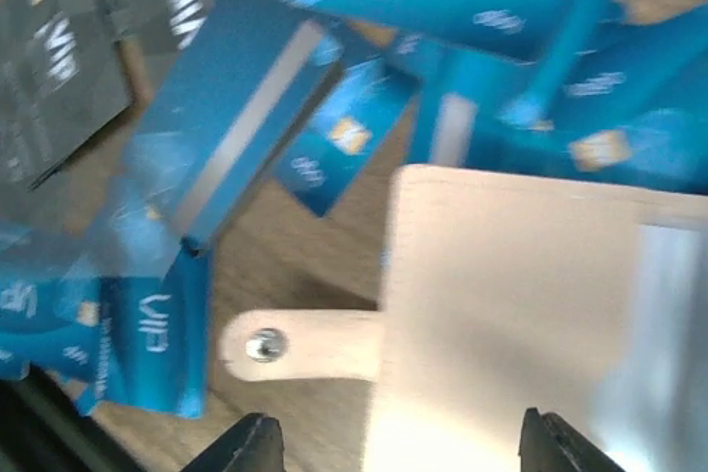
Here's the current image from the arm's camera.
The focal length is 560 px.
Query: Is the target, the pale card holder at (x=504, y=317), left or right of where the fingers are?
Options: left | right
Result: right
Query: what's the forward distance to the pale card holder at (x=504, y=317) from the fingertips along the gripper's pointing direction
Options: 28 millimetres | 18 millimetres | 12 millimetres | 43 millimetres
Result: 43 millimetres
